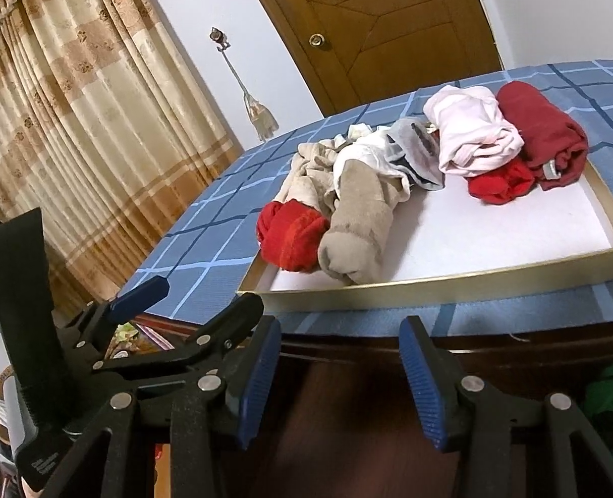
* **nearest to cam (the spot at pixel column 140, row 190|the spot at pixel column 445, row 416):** spot at pixel column 445, row 416
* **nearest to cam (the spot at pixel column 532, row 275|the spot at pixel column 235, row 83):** spot at pixel column 532, row 275
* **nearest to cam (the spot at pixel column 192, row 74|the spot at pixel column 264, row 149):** spot at pixel column 264, row 149
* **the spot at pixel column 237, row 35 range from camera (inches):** 45
